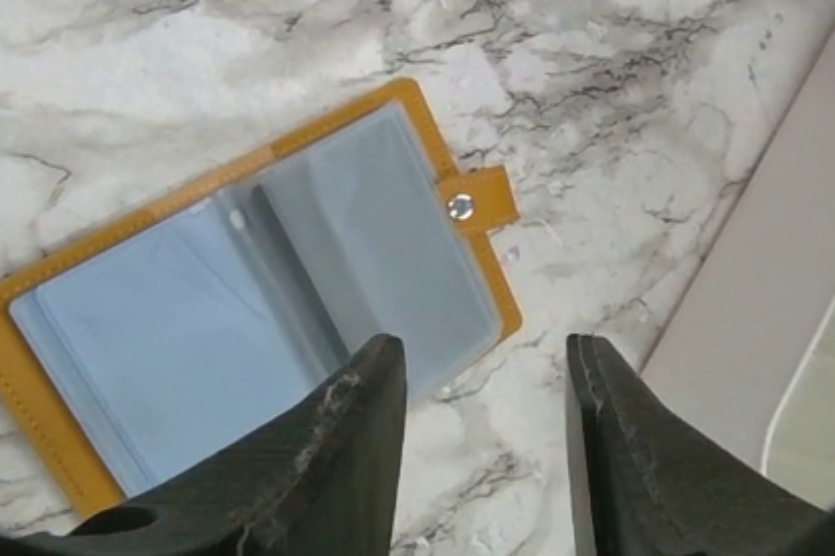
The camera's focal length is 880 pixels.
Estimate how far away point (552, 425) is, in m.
0.354
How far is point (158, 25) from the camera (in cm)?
25.8
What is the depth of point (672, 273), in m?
0.391
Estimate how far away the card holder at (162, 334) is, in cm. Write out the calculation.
Physical span ≈ 16.9 cm
Edges: (25, 428), (509, 189)
Apparent span = sqrt((509 - 25)^2 + (428 - 189)^2) = 540 px
Distance from the camera = focal length * physical span / apparent span = 880 * 16.9 / 540 = 27.5 cm
